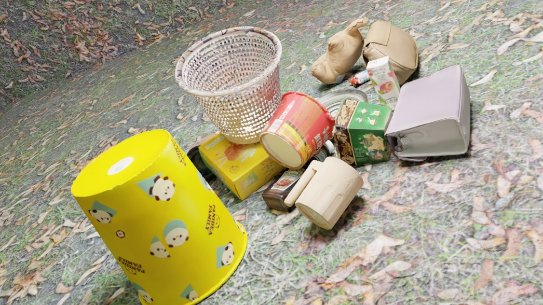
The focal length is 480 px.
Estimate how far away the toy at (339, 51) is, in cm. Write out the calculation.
Opposite edges: (367, 17), (319, 80)
Real span ≈ 21.8 cm
Span in pixels = √((367 - 319)² + (80 - 17)²) = 79 px
Depth = focal length · real span / span in pixels = 480 · 21.8 / 79 = 132.5 cm
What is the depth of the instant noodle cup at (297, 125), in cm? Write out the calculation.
Opposite edges: (316, 99), (279, 163)
Real span ≈ 15.2 cm
Span in pixels = √((316 - 279)² + (163 - 99)²) = 74 px
Depth = focal length · real span / span in pixels = 480 · 15.2 / 74 = 98.6 cm
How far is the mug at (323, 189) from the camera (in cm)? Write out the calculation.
Opposite edges: (345, 162), (306, 218)
Real span ≈ 12.4 cm
Span in pixels = √((345 - 306)² + (218 - 162)²) = 68 px
Depth = focal length · real span / span in pixels = 480 · 12.4 / 68 = 87.5 cm
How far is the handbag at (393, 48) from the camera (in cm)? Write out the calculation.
Opposite edges: (364, 39), (417, 67)
Real span ≈ 15.6 cm
Span in pixels = √((417 - 364)² + (67 - 39)²) = 60 px
Depth = focal length · real span / span in pixels = 480 · 15.6 / 60 = 124.8 cm
